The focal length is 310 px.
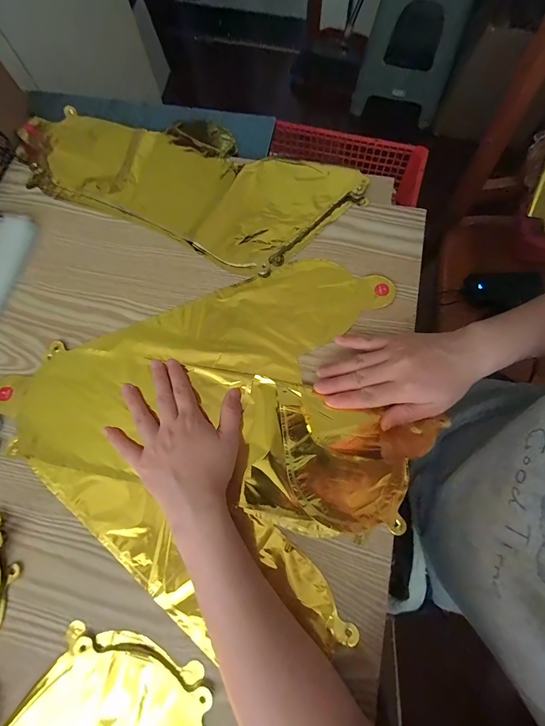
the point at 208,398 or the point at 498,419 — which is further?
the point at 498,419

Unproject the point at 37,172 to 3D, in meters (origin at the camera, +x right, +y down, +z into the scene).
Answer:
(-0.315, -0.255, 0.421)

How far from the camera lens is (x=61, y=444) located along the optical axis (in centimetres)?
31.5

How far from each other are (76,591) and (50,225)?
0.41 meters

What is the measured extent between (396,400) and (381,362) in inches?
1.45

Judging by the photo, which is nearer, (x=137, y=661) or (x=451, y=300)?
(x=137, y=661)

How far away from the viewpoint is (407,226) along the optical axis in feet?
1.23

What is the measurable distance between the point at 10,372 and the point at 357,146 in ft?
2.79

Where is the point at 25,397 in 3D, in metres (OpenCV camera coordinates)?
(-0.262, 0.036, 0.333)

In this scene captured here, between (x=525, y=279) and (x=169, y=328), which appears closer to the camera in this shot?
(x=169, y=328)

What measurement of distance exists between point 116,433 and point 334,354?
0.767 ft

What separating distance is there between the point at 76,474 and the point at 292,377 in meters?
0.23

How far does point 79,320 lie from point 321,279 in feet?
0.92

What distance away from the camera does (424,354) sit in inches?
11.14

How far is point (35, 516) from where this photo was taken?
0.30 metres

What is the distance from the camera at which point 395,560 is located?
15.89 inches

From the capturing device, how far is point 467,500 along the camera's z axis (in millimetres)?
285

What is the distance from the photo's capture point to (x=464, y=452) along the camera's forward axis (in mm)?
372

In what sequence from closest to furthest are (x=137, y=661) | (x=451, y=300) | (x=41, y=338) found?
(x=137, y=661)
(x=41, y=338)
(x=451, y=300)

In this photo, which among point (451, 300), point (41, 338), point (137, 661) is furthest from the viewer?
point (451, 300)

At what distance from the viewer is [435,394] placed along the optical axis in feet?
0.91

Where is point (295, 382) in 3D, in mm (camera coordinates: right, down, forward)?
(24, 20, 324)

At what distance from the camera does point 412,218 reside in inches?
14.81
